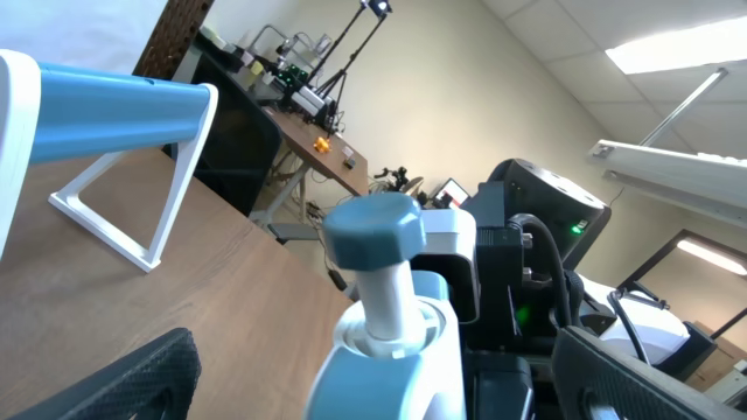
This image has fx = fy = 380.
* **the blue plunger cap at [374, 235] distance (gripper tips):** 4 cm
